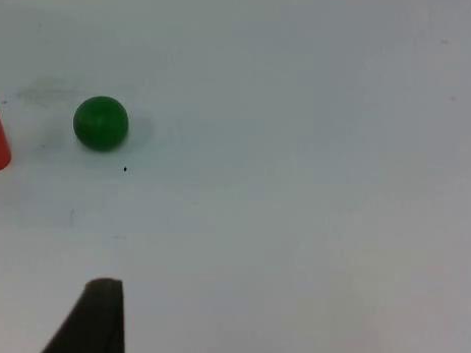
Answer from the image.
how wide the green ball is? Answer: 0.043 metres.
